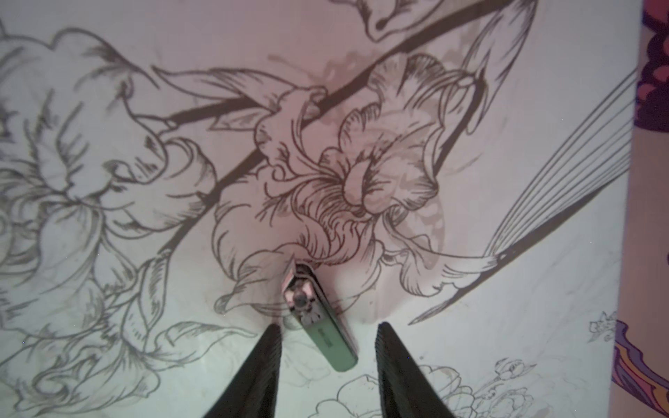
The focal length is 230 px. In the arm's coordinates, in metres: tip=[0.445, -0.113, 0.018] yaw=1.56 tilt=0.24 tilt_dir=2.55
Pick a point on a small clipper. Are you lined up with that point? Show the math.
Small clipper: pixel (312, 311)
Spot straight below the gripper: (331, 337)
Offset right in the picture ≈ -0.008 m
Offset up in the picture ≈ 0.015 m
Picture right, in the arm's axes = (cos(yaw), sin(yaw)) = (cos(1.56), sin(1.56)) = (0.011, 1.000)
Picture up, in the arm's axes = (-sin(yaw), cos(yaw)) = (-1.000, 0.011)
Move = offset right × picture right + offset up × picture up = -0.008 × (0.011, 1.000) + 0.015 × (-1.000, 0.011) = (-0.015, -0.008) m
Target = tip + move = (0.445, -0.113) + (-0.015, -0.008) = (0.430, -0.121) m
Distance to move = √((-0.015)² + (-0.008)²) = 0.017 m
Lined up (within 0.02 m)? 0.017 < 0.02, so yes
